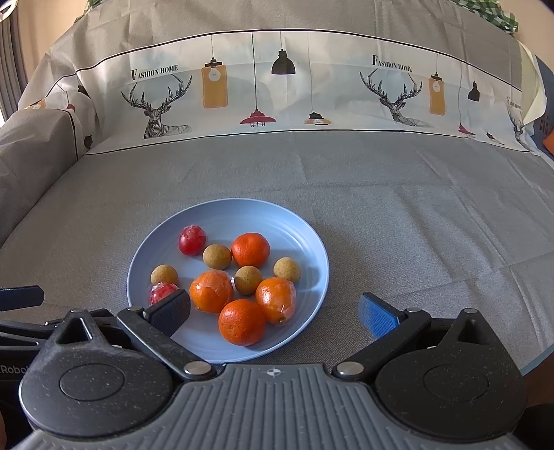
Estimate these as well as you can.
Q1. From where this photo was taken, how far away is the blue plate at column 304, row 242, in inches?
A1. 10.7 in

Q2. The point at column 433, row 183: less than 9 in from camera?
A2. no

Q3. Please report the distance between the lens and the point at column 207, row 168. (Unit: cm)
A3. 41.7 cm

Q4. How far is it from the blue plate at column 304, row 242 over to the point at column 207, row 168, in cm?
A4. 23.6 cm

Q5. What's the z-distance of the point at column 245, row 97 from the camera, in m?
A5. 0.560 m

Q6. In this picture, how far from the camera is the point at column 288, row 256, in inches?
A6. 10.5 in

